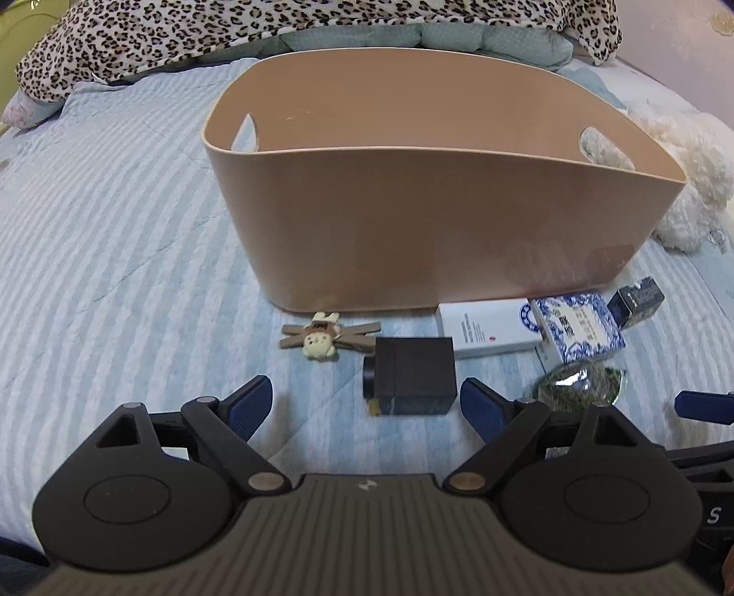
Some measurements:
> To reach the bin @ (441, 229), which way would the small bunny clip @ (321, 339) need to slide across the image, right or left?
Right.
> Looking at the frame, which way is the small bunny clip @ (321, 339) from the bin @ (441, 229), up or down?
Down.
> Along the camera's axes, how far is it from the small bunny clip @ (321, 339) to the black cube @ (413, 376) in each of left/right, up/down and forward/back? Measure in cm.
Right 4.5 centimeters, down 1.3 centimeters and back 2.7 centimeters.
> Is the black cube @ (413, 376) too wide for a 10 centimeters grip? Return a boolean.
False
